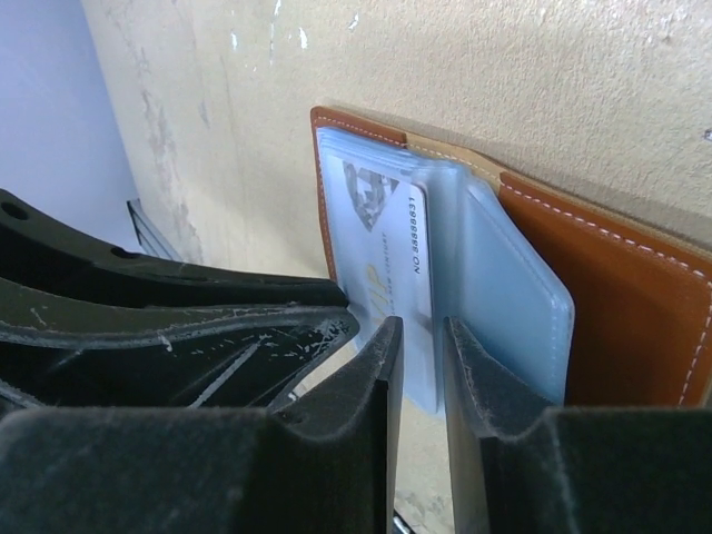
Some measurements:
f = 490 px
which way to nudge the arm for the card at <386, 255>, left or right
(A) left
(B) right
(A)
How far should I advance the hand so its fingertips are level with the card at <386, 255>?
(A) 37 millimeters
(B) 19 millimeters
(B)
